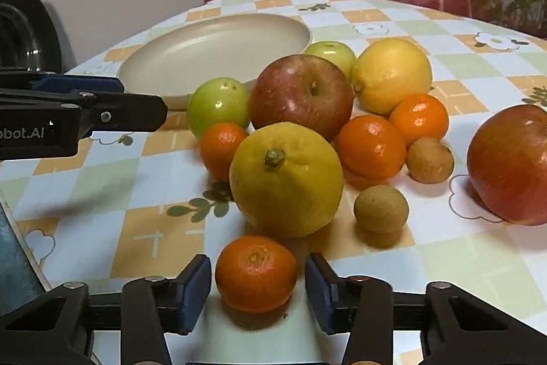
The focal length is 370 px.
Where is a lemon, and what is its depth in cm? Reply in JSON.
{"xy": [287, 175], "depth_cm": 15.2}
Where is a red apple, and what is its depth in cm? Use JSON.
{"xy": [525, 162], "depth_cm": 14.6}
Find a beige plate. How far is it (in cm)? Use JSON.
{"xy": [237, 47], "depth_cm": 39.2}
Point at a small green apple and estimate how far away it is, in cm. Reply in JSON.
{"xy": [218, 101], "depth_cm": 24.2}
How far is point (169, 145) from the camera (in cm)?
28.2
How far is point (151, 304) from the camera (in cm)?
8.2
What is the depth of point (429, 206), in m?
0.20
